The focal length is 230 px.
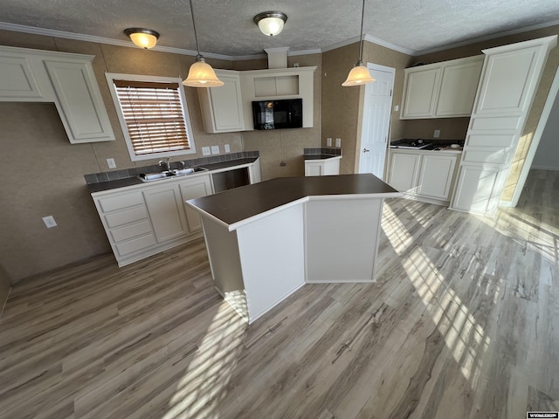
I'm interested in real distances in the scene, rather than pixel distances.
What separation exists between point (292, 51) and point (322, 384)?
13.0ft

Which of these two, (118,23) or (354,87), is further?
(354,87)

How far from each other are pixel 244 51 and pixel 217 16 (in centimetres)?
116

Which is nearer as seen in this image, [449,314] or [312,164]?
[449,314]

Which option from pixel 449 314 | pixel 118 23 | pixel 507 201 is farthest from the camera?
pixel 507 201

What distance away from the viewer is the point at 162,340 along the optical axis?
1.71 m

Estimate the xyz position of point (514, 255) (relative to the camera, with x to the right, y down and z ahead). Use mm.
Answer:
(2494, 488, 2416)

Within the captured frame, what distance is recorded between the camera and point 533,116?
10.0ft

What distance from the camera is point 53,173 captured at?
247 centimetres

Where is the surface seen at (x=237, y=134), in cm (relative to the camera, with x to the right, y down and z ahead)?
(-71, -126, 382)

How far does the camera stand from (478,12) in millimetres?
2438

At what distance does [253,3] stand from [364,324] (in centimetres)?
284

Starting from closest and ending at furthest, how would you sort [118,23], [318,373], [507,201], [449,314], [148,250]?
1. [318,373]
2. [449,314]
3. [118,23]
4. [148,250]
5. [507,201]

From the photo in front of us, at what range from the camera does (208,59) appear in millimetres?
3346

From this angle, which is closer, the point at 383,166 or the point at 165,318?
the point at 165,318

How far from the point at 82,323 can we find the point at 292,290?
178 cm

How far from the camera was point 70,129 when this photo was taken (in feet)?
7.58

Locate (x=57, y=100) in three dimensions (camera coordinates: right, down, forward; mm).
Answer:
(-2125, -1040, 2172)

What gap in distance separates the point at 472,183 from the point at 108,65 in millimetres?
5017

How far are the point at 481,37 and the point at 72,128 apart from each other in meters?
5.35

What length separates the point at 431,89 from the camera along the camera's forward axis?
3656 millimetres

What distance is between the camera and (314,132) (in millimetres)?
3787

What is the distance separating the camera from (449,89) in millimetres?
3479
